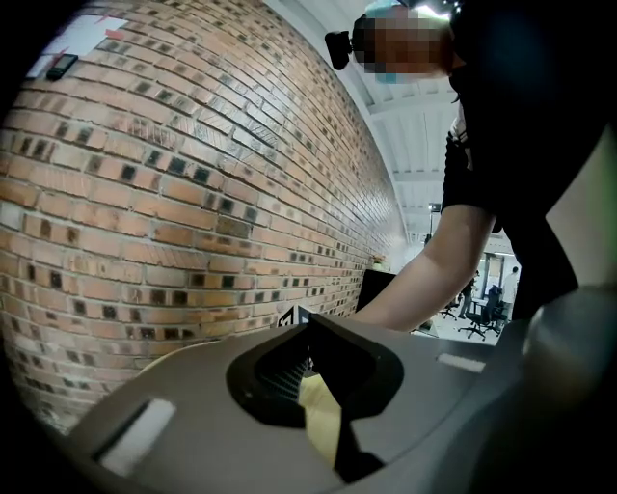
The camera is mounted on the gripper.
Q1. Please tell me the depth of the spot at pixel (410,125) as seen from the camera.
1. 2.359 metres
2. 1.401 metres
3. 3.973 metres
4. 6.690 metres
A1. 2. 1.401 metres

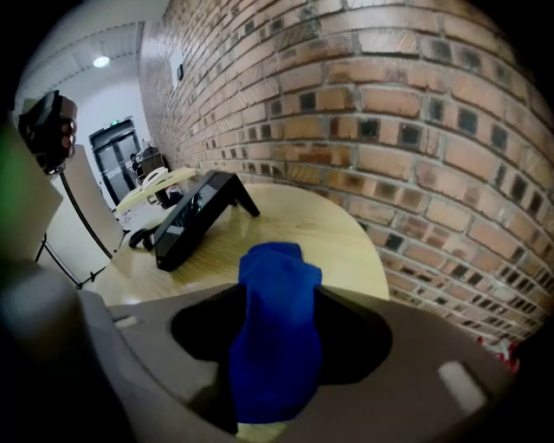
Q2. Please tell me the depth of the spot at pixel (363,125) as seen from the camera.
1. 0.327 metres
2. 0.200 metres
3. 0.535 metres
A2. 2. 0.200 metres

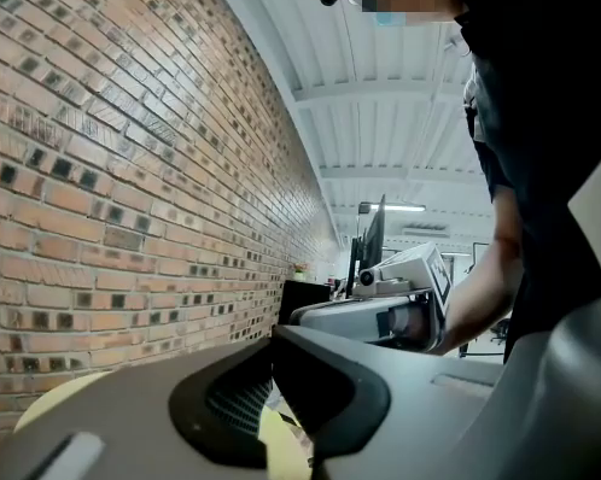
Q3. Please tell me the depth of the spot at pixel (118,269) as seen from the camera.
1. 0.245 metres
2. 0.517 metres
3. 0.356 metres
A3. 3. 0.356 metres

